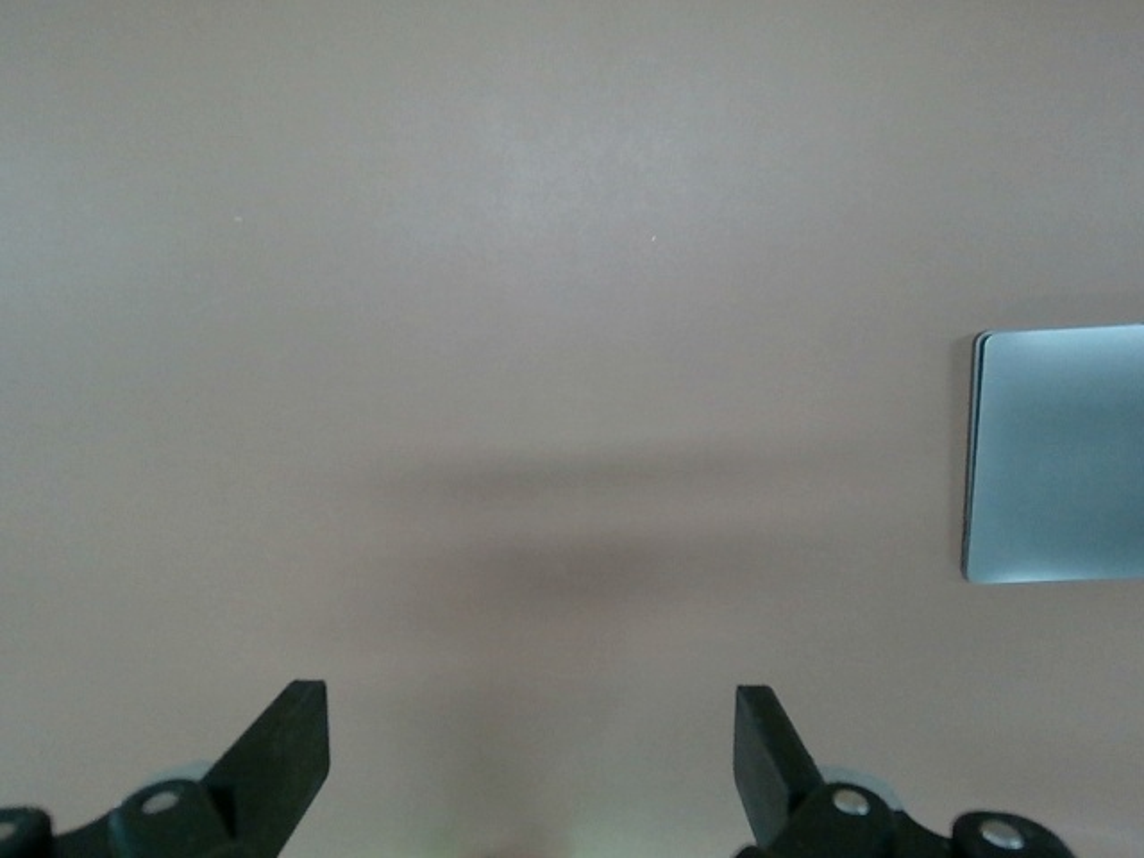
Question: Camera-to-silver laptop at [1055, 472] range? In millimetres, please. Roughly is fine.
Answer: 554

